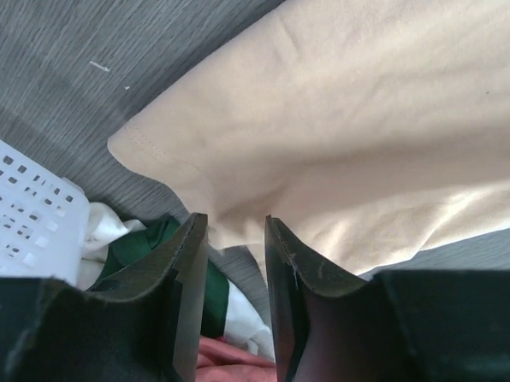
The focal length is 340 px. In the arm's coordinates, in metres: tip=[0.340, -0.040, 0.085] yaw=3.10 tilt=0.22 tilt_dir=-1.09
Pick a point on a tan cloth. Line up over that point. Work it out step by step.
Tan cloth: at (353, 119)
Where the gripper would land: (248, 141)
Error right in the image ≈ 0.058 m
Error up in the image ≈ 0.016 m
Image right, in the arm's axes = (cos(yaw), sin(yaw)) = (cos(3.10), sin(3.10)) = (-0.999, 0.042)
Image up, in the arm's axes = (-sin(yaw), cos(yaw)) = (-0.042, -0.999)
Move = error right × image right + error up × image up = 0.058 × (-0.999, 0.042) + 0.016 × (-0.042, -0.999) = (-0.059, -0.014) m
Target = tip + move = (0.340, -0.040) + (-0.059, -0.014) = (0.281, -0.054) m
Distance to move = √((-0.059)² + (-0.014)²) = 0.061 m
Lined up before moving (within 0.02 m)? 0.061 ≥ 0.02, so no
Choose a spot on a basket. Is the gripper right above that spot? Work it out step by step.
Basket: at (28, 214)
Where the gripper would land: (248, 141)
Error right in the image ≈ -0.122 m
Error up in the image ≈ -0.030 m
Image right, in the arm's axes = (cos(yaw), sin(yaw)) = (cos(3.10), sin(3.10)) = (-0.999, 0.042)
Image up, in the arm's axes = (-sin(yaw), cos(yaw)) = (-0.042, -0.999)
Move = error right × image right + error up × image up = -0.122 × (-0.999, 0.042) + (-0.030) × (-0.042, -0.999) = (0.123, 0.025) m
Target = tip + move = (0.340, -0.040) + (0.123, 0.025) = (0.463, -0.015) m
Distance to move = √(0.123² + 0.025²) = 0.126 m
Lined up (within 0.02 m)? 0.126 ≥ 0.02, so no
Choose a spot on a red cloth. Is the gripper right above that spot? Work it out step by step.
Red cloth: at (222, 362)
Where the gripper would land: (248, 141)
Error right in the image ≈ -0.012 m
Error up in the image ≈ -0.170 m
Image right, in the arm's axes = (cos(yaw), sin(yaw)) = (cos(3.10), sin(3.10)) = (-0.999, 0.042)
Image up, in the arm's axes = (-sin(yaw), cos(yaw)) = (-0.042, -0.999)
Move = error right × image right + error up × image up = -0.012 × (-0.999, 0.042) + (-0.170) × (-0.042, -0.999) = (0.019, 0.169) m
Target = tip + move = (0.340, -0.040) + (0.019, 0.169) = (0.359, 0.129) m
Distance to move = √(0.019² + 0.169²) = 0.170 m
Lined up (within 0.02 m)? 0.170 ≥ 0.02, so no
